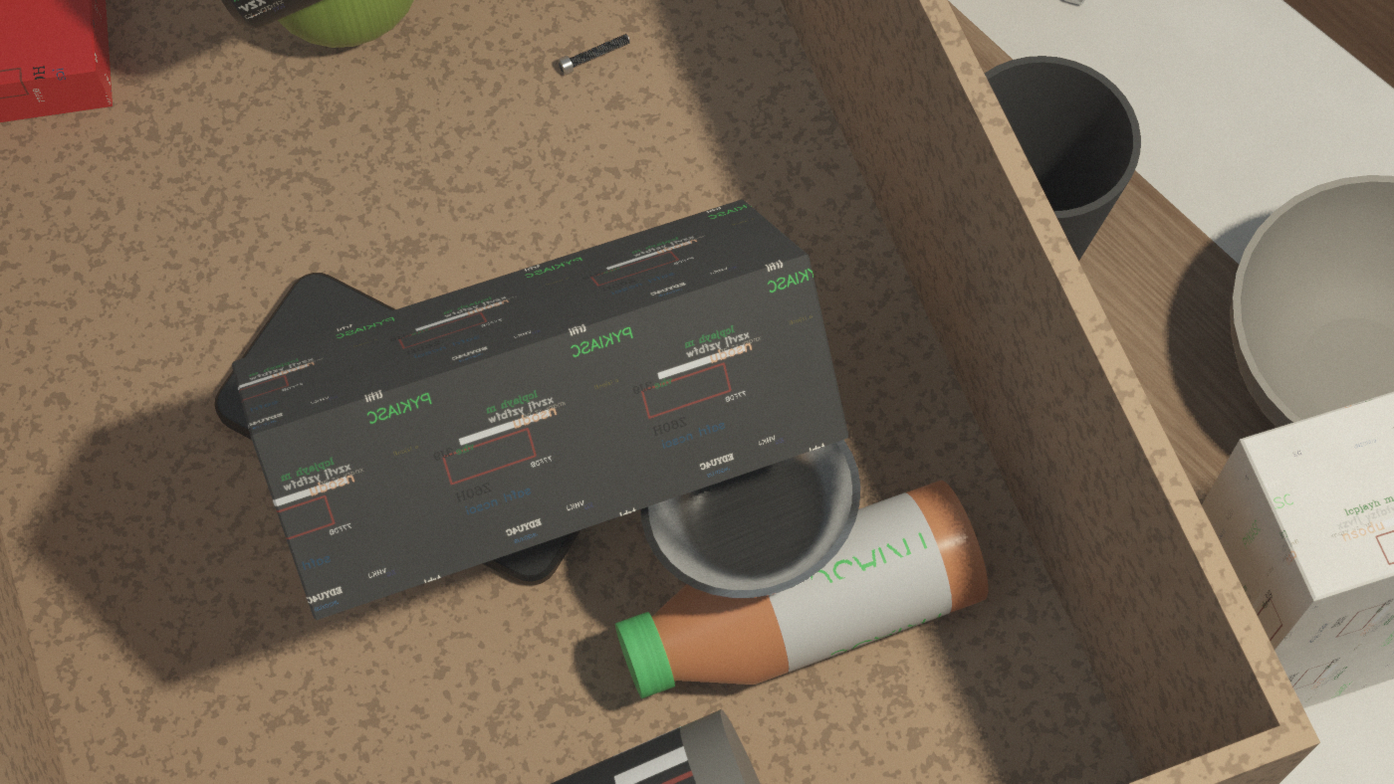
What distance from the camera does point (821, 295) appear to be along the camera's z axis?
90.6 centimetres

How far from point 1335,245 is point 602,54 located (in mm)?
321

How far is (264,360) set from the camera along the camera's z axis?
0.77 meters

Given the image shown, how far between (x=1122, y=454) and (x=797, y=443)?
115 mm

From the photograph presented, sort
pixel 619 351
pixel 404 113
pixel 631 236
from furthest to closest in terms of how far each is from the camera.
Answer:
pixel 404 113 → pixel 631 236 → pixel 619 351

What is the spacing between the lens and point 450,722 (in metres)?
0.83

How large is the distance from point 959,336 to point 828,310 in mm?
64

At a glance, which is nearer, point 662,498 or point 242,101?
point 662,498

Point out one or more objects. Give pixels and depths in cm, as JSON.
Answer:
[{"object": "bowl", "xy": [759, 524], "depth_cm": 81.2}, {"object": "bolt", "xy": [591, 54], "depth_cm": 94.7}]

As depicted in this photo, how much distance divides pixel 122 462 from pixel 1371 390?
1.663 feet

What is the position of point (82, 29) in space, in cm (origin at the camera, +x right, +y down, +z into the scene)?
(-26.2, -15.4, 92.5)

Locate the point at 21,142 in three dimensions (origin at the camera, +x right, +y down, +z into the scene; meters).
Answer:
(-0.291, -0.108, 0.938)

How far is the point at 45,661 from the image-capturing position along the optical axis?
844mm

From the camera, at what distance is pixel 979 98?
75.0 centimetres

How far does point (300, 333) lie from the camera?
35.08 inches

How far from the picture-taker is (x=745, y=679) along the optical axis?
0.81m

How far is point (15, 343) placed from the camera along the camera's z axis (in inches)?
35.39
